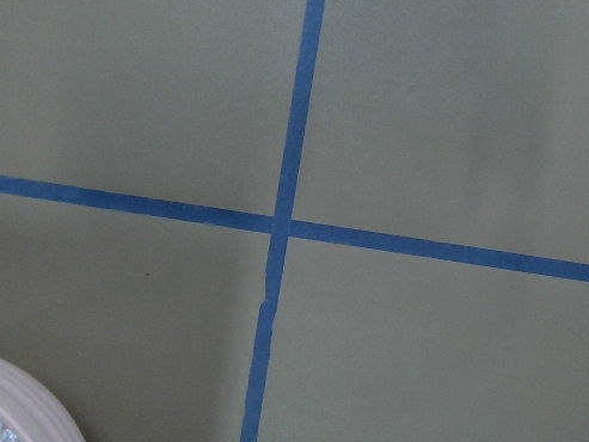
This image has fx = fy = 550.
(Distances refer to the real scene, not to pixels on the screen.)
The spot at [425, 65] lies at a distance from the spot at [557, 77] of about 7 centimetres.
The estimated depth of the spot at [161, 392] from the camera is 33 centimetres.
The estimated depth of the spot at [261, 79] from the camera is 32 centimetres.
